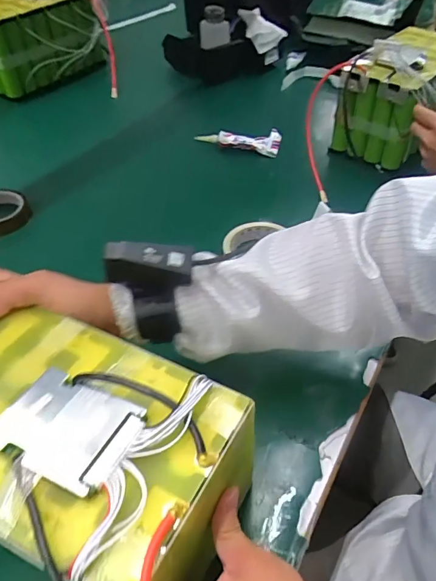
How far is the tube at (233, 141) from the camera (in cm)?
83.4
